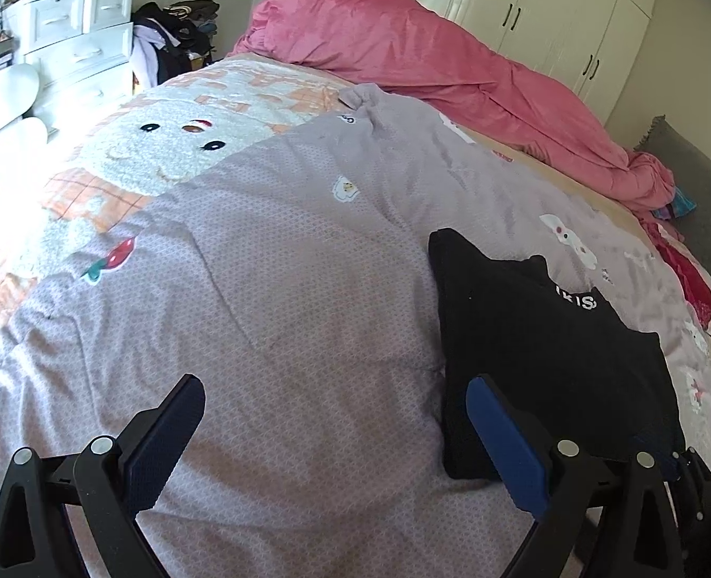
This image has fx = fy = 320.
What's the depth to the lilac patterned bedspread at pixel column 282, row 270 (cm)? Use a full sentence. The distance from the camera to the lilac patterned bedspread at pixel column 282, row 270 is 24.9 cm.
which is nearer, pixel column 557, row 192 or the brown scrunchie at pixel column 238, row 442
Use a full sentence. I can't tell, because I don't see any brown scrunchie.
